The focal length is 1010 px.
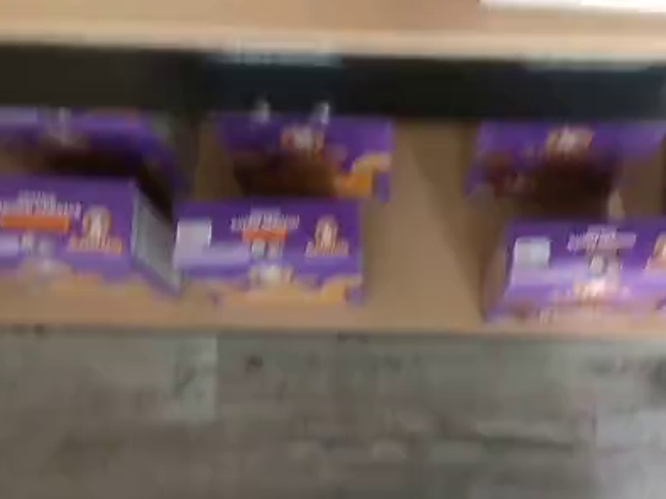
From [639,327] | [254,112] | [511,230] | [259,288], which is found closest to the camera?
[254,112]

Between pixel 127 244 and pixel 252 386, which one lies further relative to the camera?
pixel 252 386

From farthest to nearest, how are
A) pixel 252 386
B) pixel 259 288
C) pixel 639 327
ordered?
pixel 252 386
pixel 639 327
pixel 259 288

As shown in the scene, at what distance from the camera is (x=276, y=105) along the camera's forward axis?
34.4 centimetres

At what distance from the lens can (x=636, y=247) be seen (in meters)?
0.720

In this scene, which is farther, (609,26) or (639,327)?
(639,327)

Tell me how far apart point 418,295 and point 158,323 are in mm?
242

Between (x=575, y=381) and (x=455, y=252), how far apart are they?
0.184 meters

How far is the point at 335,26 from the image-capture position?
0.969ft

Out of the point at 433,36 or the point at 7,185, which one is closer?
the point at 433,36

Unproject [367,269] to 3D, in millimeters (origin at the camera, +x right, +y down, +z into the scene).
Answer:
(32, 18, 932)

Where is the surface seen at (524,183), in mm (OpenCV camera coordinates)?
(166, -57, 877)

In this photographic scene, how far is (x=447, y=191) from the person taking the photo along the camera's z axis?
0.940 m

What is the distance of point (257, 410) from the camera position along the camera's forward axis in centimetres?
99.6

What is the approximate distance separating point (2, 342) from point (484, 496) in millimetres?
497

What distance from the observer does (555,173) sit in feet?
2.782

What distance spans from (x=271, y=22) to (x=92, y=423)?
0.775 meters

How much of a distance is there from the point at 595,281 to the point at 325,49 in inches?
18.93

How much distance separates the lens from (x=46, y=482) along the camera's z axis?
39.11 inches

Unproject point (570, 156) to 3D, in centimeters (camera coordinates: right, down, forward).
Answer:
(18.7, -7.3, 80.2)

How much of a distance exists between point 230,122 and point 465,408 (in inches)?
15.42

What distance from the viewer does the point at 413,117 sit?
35.1cm

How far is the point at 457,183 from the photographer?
941 mm
